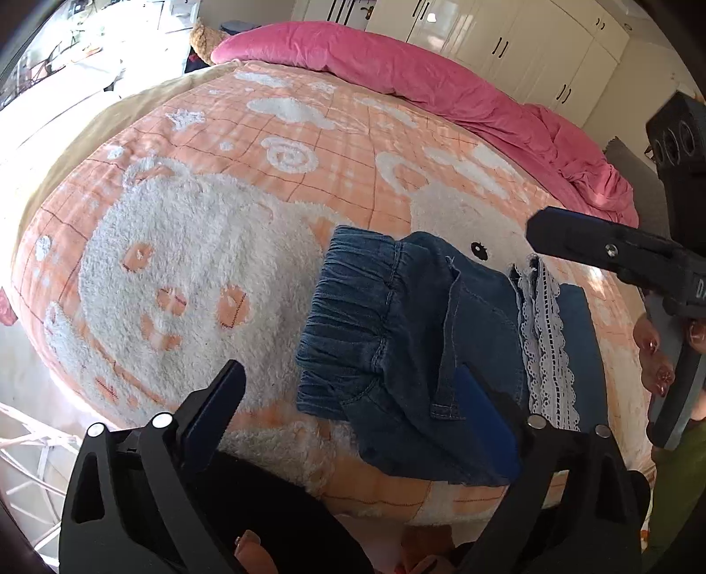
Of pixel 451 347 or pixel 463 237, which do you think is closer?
pixel 451 347

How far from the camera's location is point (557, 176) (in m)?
0.638

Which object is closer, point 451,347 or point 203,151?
point 451,347

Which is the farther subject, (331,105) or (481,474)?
(331,105)

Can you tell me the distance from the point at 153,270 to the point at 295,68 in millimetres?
750

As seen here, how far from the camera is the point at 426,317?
0.142 meters

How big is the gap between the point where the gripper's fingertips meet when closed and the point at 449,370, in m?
0.055

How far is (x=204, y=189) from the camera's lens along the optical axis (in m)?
0.197

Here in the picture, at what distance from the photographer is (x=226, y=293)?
0.519 feet

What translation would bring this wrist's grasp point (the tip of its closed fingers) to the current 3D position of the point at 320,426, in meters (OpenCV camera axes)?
(-0.017, 0.043, 0.010)

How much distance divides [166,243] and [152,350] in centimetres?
7.8

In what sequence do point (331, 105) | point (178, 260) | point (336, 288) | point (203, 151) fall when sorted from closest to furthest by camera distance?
1. point (336, 288)
2. point (178, 260)
3. point (203, 151)
4. point (331, 105)

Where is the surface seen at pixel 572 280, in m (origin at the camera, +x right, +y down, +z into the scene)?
(0.373, -0.018, 0.344)

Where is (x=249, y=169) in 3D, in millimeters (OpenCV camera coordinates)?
(-101, -121, 238)

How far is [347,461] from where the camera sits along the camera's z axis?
137mm

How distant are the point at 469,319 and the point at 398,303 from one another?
3.44 inches

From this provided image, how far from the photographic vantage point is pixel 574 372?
195 millimetres

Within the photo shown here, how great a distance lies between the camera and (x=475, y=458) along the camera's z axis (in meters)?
0.124

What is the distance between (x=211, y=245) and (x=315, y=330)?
111mm

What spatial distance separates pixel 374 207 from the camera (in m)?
0.260

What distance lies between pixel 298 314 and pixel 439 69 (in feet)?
2.845

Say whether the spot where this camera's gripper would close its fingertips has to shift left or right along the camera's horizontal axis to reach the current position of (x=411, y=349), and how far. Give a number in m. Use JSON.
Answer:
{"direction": "right", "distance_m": 0.029}

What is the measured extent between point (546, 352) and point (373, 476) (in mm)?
170

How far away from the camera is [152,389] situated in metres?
0.120

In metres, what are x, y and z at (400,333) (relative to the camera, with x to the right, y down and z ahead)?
(0.024, 0.020, 0.126)

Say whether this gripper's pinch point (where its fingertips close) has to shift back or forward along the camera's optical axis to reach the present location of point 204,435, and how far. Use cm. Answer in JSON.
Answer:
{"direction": "back", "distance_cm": 6.1}

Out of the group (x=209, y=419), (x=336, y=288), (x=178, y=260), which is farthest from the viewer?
(x=178, y=260)
